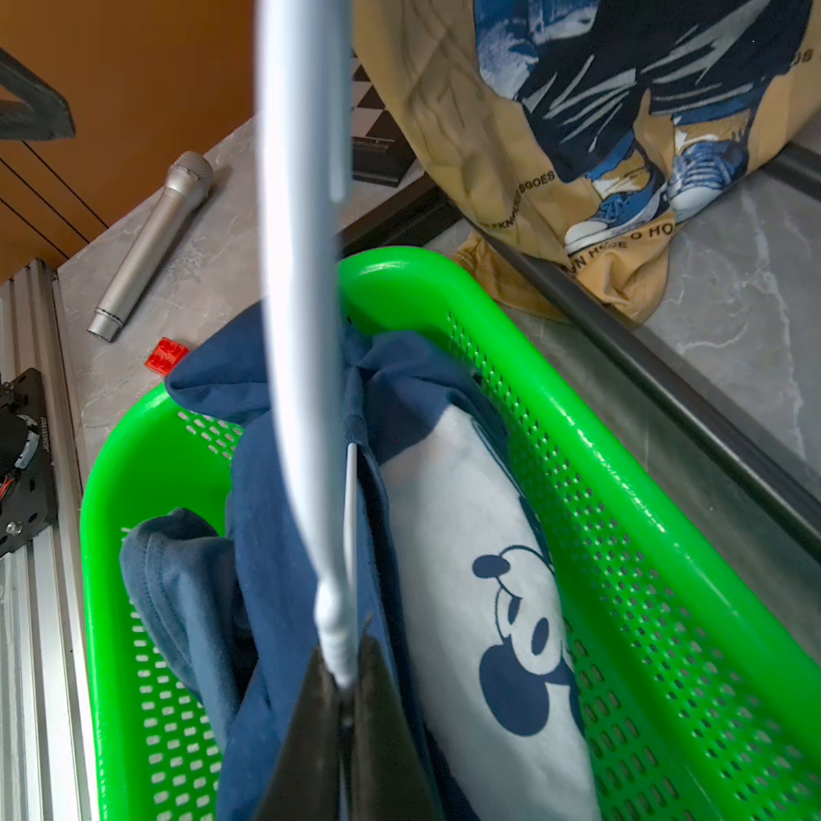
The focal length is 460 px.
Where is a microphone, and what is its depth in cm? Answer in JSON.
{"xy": [185, 189], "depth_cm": 53.1}
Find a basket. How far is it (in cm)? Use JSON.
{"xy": [724, 731], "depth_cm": 17.9}
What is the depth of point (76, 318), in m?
0.56
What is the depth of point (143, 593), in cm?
22.1
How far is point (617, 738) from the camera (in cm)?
22.1
